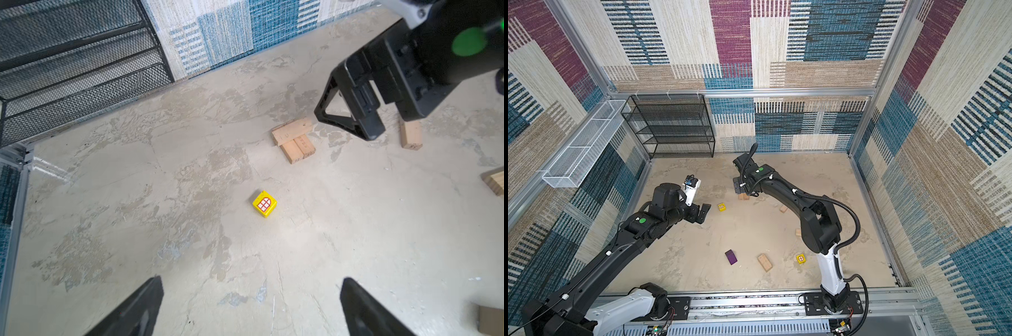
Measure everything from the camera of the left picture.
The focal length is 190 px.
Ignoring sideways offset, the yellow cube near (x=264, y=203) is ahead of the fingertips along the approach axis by 7.1 in.
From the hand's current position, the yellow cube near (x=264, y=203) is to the right.
